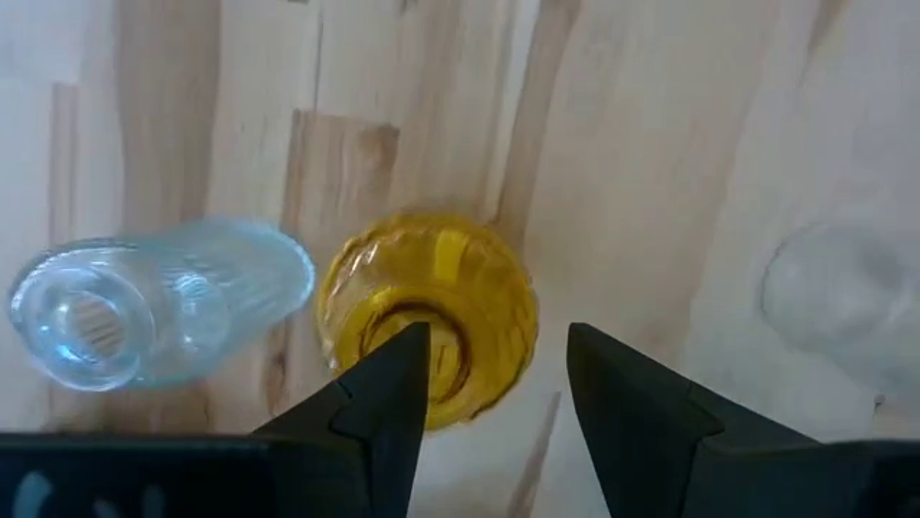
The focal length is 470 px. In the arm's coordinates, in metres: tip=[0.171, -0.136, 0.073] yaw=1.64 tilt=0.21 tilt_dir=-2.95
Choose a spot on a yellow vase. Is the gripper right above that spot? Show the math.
Yellow vase: at (429, 268)
Going straight down, the gripper lands at: (503, 333)
Error right in the picture ≈ -0.018 m
Error up in the picture ≈ 0.017 m
Picture right, in the arm's axes = (cos(yaw), sin(yaw)) = (cos(1.64), sin(1.64)) = (-0.069, 0.998)
Picture up, in the arm's axes = (-sin(yaw), cos(yaw)) = (-0.998, -0.069)
Move = error right × picture right + error up × picture up = -0.018 × (-0.069, 0.998) + 0.017 × (-0.998, -0.069) = (-0.016, -0.019) m
Target = tip + move = (0.171, -0.136) + (-0.016, -0.019) = (0.155, -0.155) m
Length of the move = √((-0.016)² + (-0.019)²) = 0.025 m
Lined up (within 0.02 m)? 0.025 ≥ 0.02, so no
